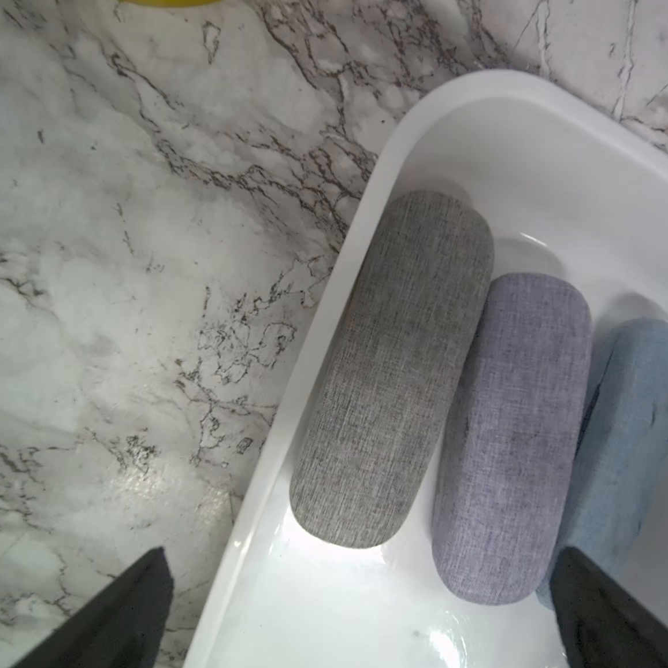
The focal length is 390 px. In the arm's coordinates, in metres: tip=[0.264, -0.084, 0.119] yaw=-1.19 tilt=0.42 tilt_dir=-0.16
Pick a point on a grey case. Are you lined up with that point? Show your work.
Grey case: pixel (387, 367)
Spot straight below the gripper: (311, 448)
Error right in the picture ≈ 0.033 m
Error up in the picture ≈ 0.034 m
Picture right, in the arm's axes = (cos(yaw), sin(yaw)) = (cos(-1.19), sin(-1.19)) = (0.372, -0.928)
Picture up, in the arm's axes = (-sin(yaw), cos(yaw)) = (0.928, 0.372)
Move = error right * picture right + error up * picture up = 0.033 * (0.372, -0.928) + 0.034 * (0.928, 0.372) = (0.044, -0.018) m
Goal = tip + move = (0.264, -0.084) + (0.044, -0.018) = (0.308, -0.102) m
Distance to move = sqrt(0.044^2 + (-0.018)^2) = 0.048 m
Lined up (within 0.02 m)? 0.048 >= 0.02, so no
